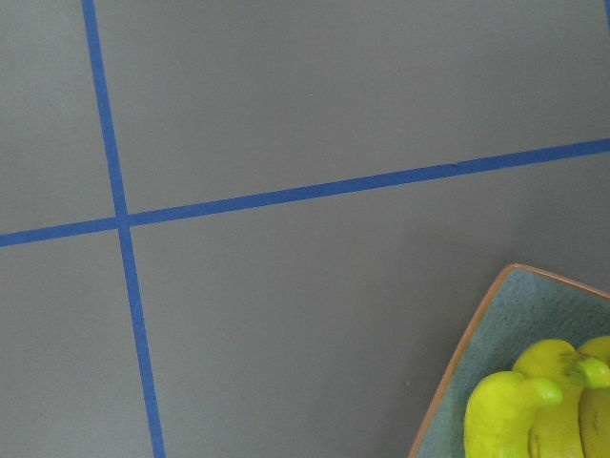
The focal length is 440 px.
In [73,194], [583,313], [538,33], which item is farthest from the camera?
[73,194]

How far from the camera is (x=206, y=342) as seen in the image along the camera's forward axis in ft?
1.19

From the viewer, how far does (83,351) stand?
1.212ft

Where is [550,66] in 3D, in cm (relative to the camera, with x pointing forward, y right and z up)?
(33.6, 18.7, 12.5)

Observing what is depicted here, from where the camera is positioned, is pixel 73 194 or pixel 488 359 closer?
pixel 488 359

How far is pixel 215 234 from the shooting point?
0.36 meters

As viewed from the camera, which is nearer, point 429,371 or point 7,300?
point 429,371

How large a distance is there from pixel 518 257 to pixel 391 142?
132mm

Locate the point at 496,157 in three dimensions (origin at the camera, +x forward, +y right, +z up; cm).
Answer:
(34.1, 14.7, 5.6)

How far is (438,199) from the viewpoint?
34.5cm

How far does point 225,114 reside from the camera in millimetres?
355

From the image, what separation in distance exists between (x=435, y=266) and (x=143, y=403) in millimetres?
263

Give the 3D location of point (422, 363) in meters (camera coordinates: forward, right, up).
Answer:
(0.349, 0.093, -0.104)

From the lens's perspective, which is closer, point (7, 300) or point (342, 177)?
point (342, 177)

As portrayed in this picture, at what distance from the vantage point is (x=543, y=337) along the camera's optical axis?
0.29 m

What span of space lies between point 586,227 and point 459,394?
16.4cm

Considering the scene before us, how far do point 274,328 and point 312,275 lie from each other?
2.08 inches

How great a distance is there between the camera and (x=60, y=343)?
1.216 feet

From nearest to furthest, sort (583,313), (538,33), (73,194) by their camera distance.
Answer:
(583,313)
(538,33)
(73,194)

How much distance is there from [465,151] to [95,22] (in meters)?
0.32

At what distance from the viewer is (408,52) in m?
0.34

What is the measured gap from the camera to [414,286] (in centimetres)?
34.8

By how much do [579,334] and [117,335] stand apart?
34.4 cm
